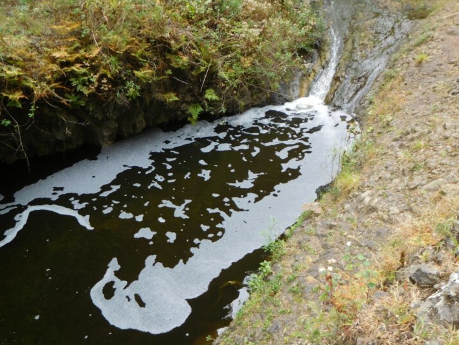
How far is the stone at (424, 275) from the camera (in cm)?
278.9
